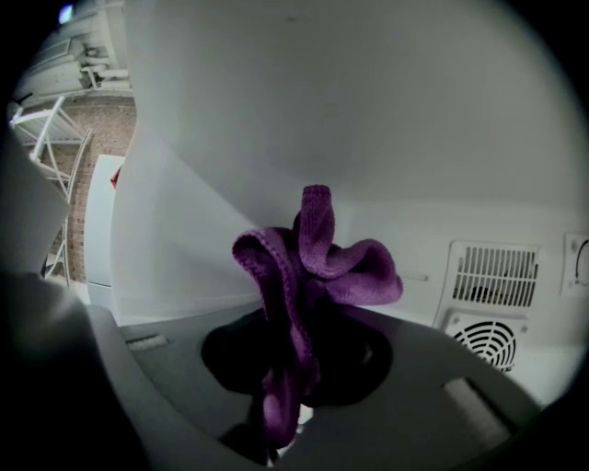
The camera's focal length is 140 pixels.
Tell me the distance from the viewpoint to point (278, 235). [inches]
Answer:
3.7 inches.
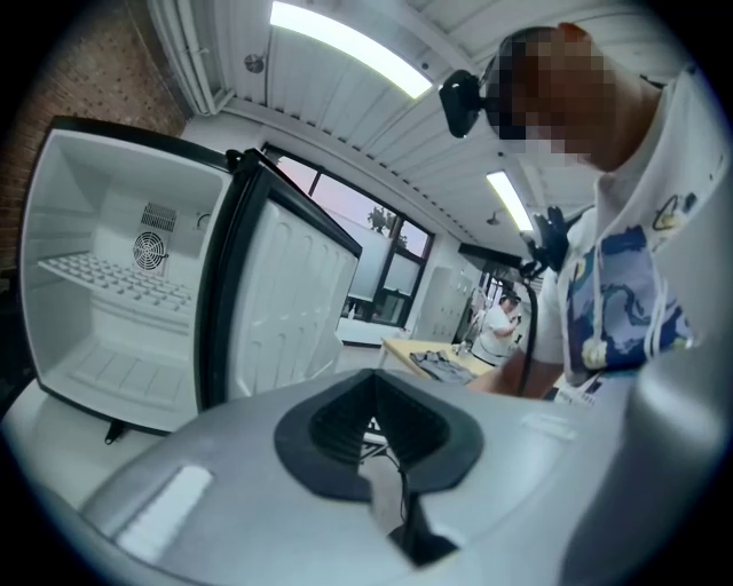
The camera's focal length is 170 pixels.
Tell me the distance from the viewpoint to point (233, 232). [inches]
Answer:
5.3 inches.
